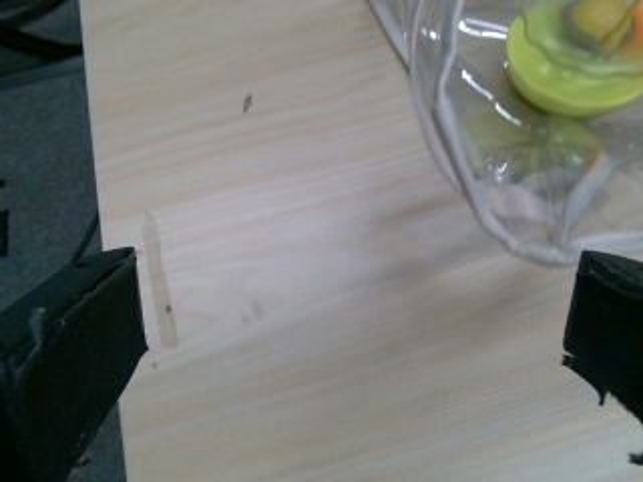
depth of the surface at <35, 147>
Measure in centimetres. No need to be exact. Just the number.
111

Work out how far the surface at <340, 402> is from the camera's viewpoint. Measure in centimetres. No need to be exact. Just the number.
23

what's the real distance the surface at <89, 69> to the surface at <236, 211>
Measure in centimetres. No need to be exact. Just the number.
18

